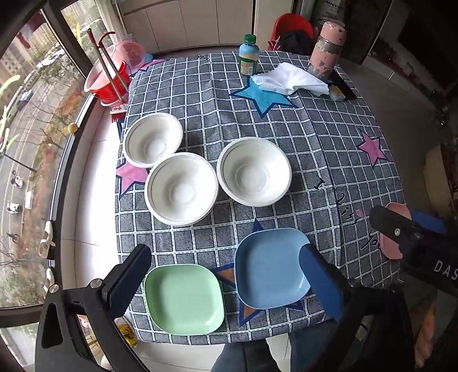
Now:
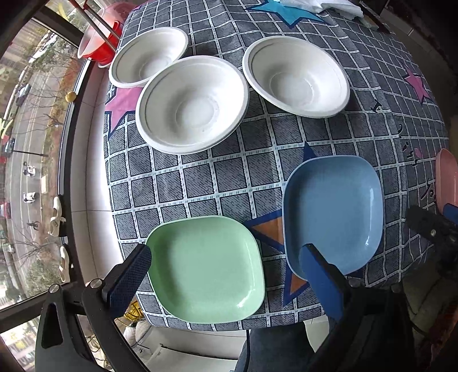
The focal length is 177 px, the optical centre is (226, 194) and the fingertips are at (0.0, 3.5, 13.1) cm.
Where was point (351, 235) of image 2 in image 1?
[287, 280]
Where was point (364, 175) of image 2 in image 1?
[297, 240]
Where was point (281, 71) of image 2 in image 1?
[246, 163]
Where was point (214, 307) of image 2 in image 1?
[190, 325]
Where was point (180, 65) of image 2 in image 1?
[175, 158]
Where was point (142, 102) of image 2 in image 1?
[149, 183]
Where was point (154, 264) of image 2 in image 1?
[149, 292]
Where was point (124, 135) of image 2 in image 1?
[132, 200]
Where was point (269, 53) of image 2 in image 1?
[238, 151]
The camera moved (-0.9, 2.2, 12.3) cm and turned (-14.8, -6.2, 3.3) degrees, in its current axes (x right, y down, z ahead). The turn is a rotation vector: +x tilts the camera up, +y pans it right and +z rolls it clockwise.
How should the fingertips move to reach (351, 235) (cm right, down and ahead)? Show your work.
Same point in image 1: (287, 280)
Lens distortion: too large to triangulate
Depth by eye ≈ 18.7 cm
Right of the camera ≈ 16.7 cm
Down from the camera ≈ 5.4 cm
Offset = (right, down, depth) − fingertips = (16.7, 5.4, 18.7) − (0.0, 3.5, 13.1) = (16.7, 1.9, 5.6) cm
Between the fingers? no
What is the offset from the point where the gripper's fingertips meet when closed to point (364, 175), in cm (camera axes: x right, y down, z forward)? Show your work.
Same point in image 1: (297, 240)
Lens distortion: too large to triangulate
Depth by eye ≈ 17.6 cm
Right of the camera ≈ 18.0 cm
Down from the camera ≈ -2.6 cm
Offset = (right, down, depth) − fingertips = (18.0, -2.6, 17.6) − (0.0, 3.5, 13.1) = (18.0, -6.1, 4.5) cm
Between the fingers? no
